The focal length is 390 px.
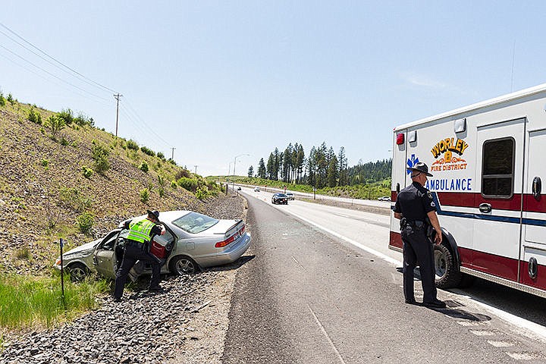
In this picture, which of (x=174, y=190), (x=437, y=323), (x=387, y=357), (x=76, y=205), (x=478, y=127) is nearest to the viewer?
(x=387, y=357)

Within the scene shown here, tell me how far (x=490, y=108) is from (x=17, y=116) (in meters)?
24.4

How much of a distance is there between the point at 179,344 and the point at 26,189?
12.9m

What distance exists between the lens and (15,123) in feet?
68.4

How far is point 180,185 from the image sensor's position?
1528 inches

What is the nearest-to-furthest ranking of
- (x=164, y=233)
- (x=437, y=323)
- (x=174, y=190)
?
(x=437, y=323) < (x=164, y=233) < (x=174, y=190)

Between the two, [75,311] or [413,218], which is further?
[75,311]

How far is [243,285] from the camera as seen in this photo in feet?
24.8

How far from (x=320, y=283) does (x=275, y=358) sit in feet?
11.3

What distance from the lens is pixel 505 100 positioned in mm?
5652

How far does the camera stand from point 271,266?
933cm

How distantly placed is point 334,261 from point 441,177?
3.84 m

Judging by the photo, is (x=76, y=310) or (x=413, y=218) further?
(x=76, y=310)

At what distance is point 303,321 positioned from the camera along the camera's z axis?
211 inches

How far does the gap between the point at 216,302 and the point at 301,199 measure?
64700 millimetres

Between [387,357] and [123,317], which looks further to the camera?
[123,317]

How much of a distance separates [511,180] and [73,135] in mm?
27252

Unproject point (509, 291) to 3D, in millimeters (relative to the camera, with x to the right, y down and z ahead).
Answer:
(4077, 1885, 6777)

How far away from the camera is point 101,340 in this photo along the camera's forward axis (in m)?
5.21

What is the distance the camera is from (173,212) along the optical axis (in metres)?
10.1

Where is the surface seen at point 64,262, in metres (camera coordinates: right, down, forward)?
(-5.04, 1.94, 9.53)

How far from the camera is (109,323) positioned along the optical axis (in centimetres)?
618

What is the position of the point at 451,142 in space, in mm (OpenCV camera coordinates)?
(3037, -664, 6699)
